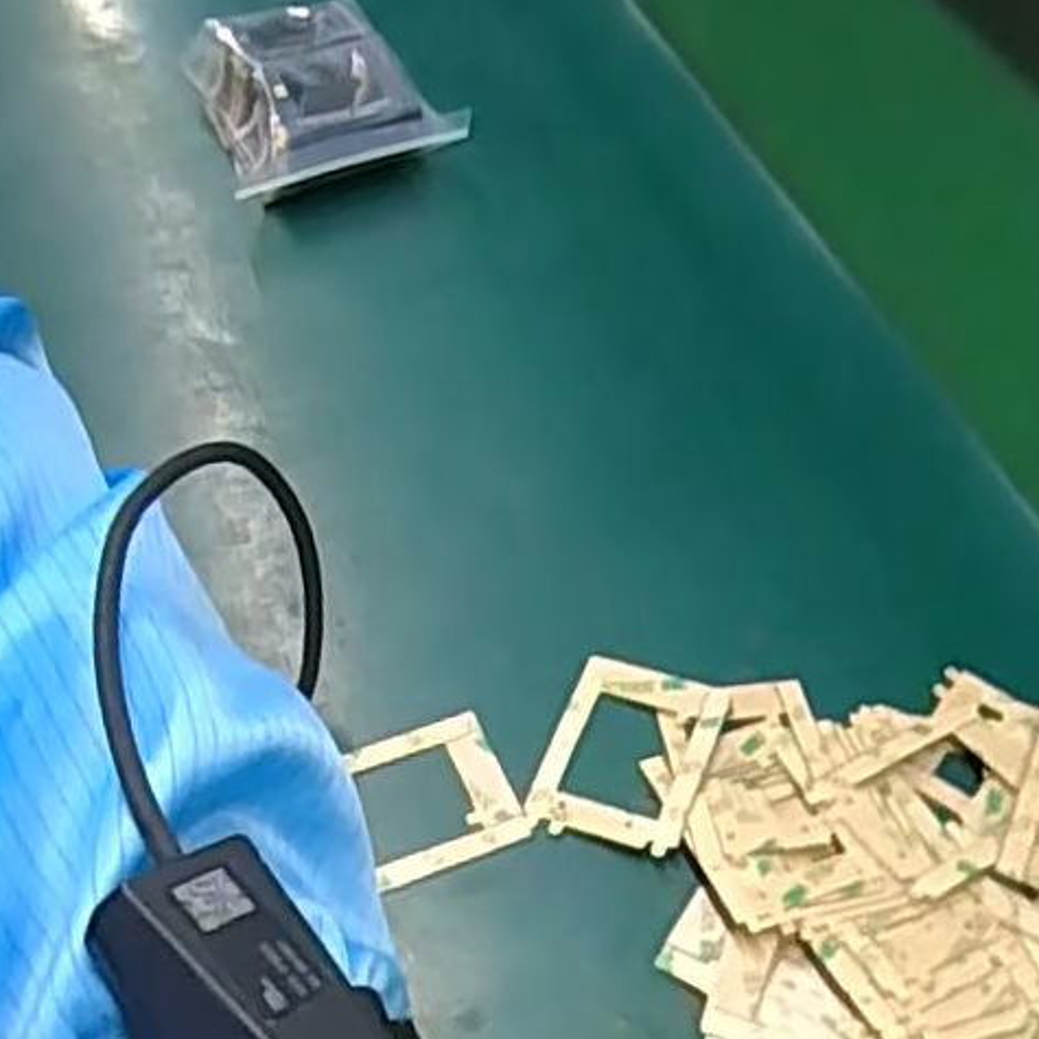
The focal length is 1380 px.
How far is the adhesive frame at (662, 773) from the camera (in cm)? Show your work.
Opposite edges: (656, 670), (594, 841)
Real span: about 4.7 cm
Apparent span = sqrt((656 - 594)^2 + (841 - 670)^2) = 182 px
Depth = focal length * real span / apparent span = 1380 * 4.7 / 182 = 35.6 cm
